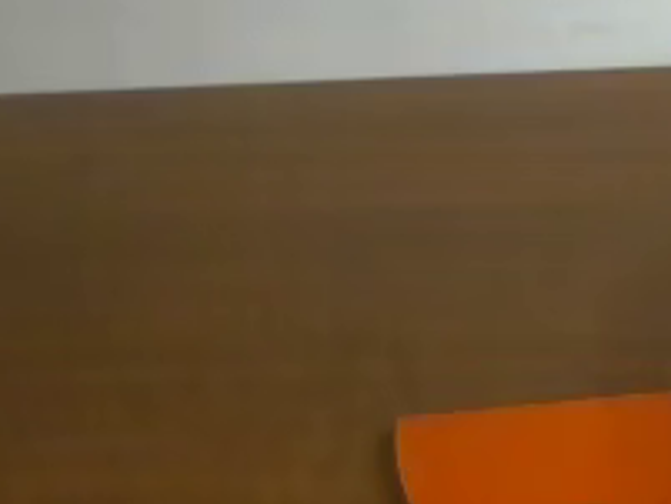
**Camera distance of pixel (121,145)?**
Around 63.5 cm

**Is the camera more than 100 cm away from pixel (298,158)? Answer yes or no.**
No

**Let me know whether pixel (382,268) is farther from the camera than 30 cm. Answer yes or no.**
Yes

